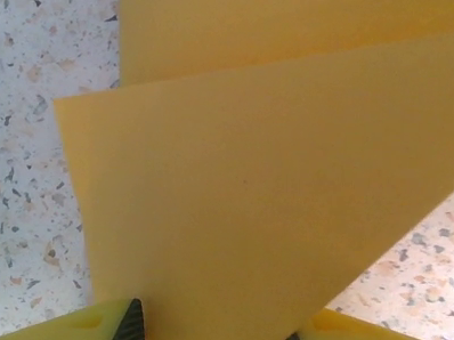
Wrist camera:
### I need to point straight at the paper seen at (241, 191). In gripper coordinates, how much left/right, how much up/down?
The gripper should go 7 mm to the right and 24 mm up.

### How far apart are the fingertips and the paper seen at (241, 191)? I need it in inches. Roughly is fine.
1 inch.

